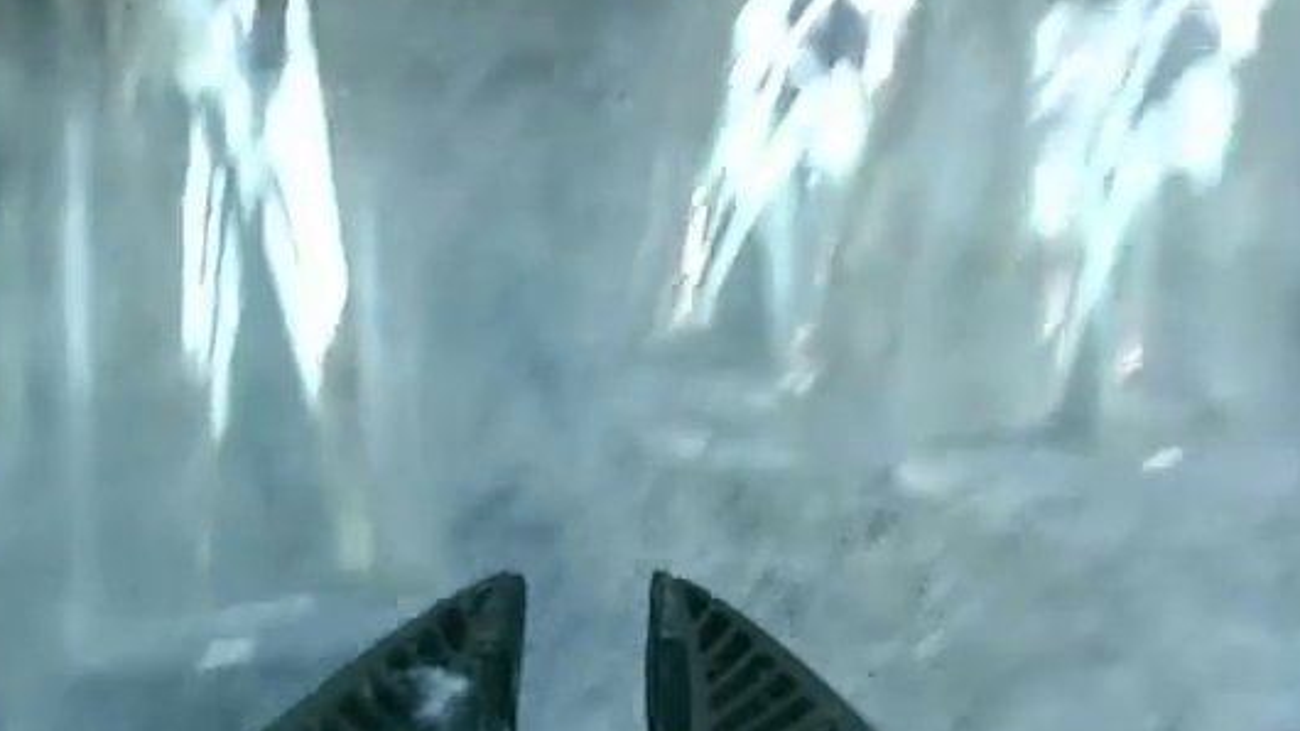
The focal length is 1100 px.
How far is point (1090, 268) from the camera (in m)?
0.160
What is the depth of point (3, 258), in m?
0.150
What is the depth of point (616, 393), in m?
0.152
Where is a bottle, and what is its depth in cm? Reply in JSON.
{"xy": [231, 342], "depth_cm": 15.0}
